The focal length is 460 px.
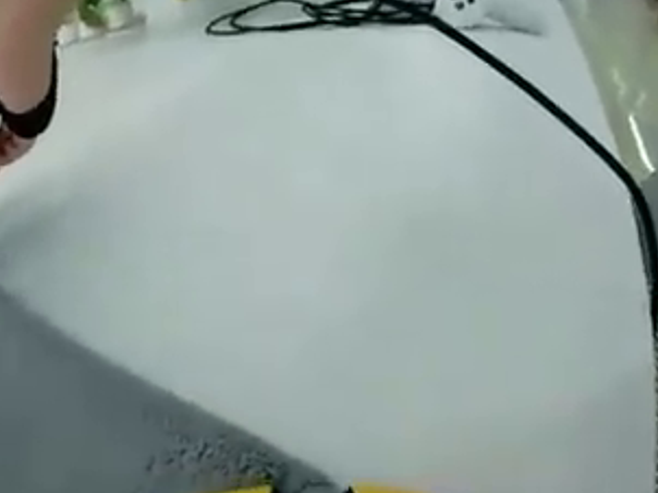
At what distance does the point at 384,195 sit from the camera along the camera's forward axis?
0.226 meters

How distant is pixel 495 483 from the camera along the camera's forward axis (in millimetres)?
115

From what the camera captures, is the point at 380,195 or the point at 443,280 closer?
the point at 443,280

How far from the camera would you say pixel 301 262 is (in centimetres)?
19.2

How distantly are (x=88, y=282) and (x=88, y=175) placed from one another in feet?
0.362

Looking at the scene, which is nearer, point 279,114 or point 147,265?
point 147,265

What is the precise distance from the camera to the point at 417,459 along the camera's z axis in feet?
0.404

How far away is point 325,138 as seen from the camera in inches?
10.84

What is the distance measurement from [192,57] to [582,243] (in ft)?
1.370

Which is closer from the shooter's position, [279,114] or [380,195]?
[380,195]

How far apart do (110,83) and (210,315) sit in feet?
1.212

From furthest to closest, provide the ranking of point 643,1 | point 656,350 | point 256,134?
point 643,1
point 256,134
point 656,350

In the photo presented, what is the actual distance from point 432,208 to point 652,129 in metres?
2.326

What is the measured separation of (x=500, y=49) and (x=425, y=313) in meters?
0.378

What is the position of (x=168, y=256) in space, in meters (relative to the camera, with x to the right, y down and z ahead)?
(-0.072, 0.004, 0.201)

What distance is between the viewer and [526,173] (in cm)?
23.9

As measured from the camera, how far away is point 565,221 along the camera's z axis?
0.206 meters

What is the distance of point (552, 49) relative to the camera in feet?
1.448

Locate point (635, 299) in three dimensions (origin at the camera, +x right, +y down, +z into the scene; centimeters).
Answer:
(13.0, 2.0, 16.5)

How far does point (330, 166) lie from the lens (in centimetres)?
25.0

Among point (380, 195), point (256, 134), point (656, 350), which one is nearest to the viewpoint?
point (656, 350)

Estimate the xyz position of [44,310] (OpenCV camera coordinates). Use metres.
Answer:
(-0.128, 0.027, 0.179)

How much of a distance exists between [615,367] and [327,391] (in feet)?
0.346
